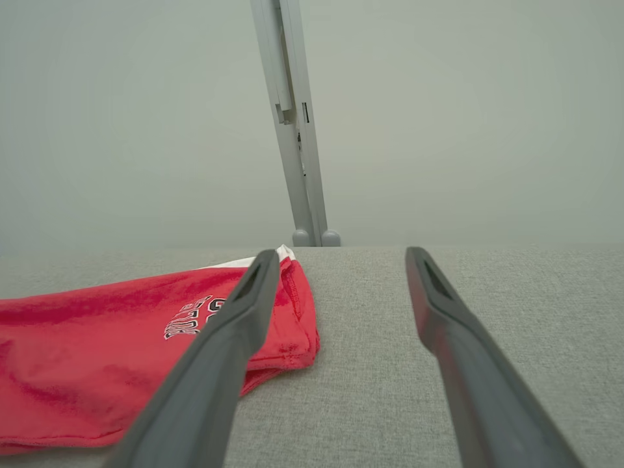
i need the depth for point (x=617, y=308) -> It's 23.2 centimetres away.
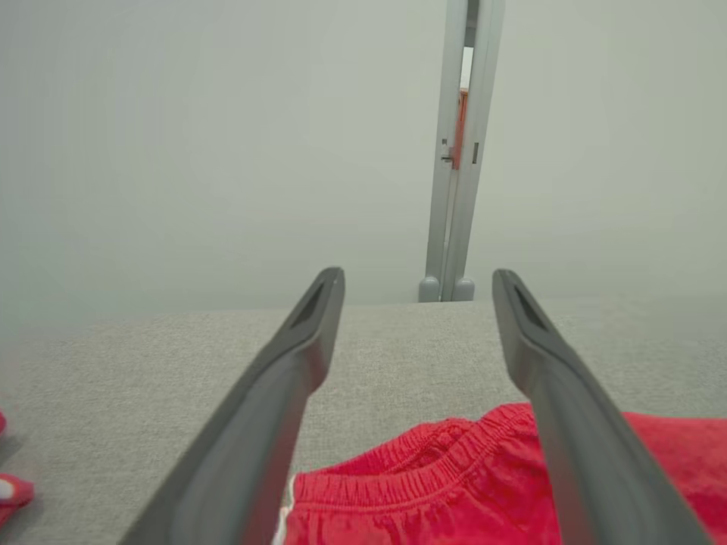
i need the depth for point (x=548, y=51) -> It's 52.1 centimetres away.
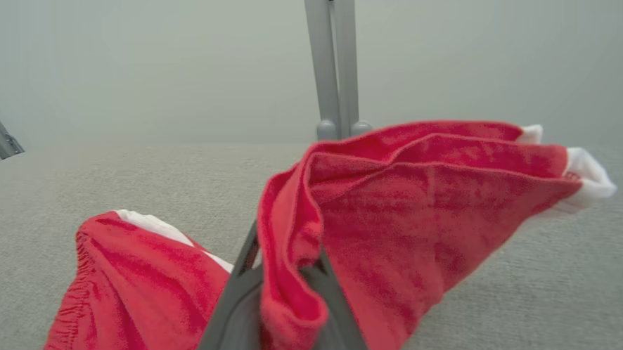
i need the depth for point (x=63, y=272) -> It's 26.1 centimetres away.
